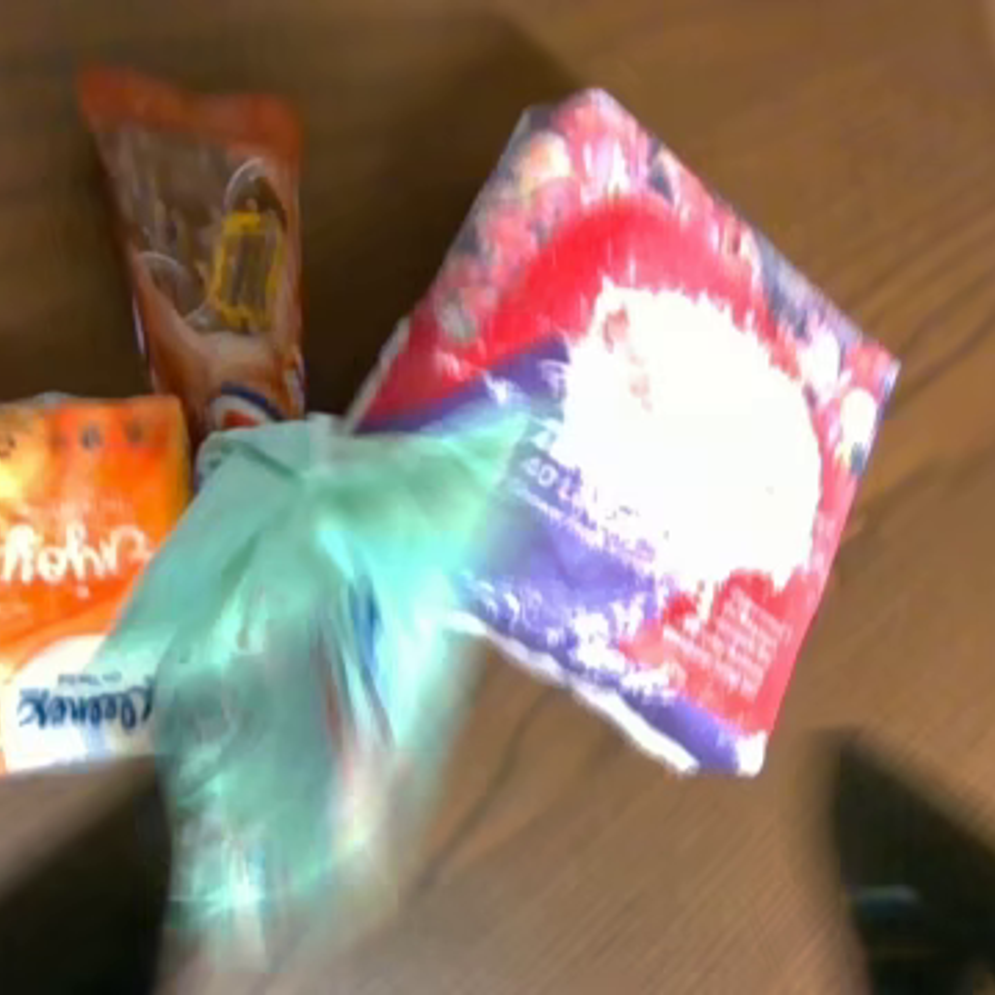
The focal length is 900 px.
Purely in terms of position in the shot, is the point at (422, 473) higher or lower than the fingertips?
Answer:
In the shot, the point at (422, 473) appears higher than the fingertips.
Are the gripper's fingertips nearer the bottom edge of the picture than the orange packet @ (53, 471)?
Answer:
Yes.
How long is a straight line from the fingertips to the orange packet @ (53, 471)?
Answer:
The gap from the gripper tips to the orange packet @ (53, 471) is around 0.13 m.
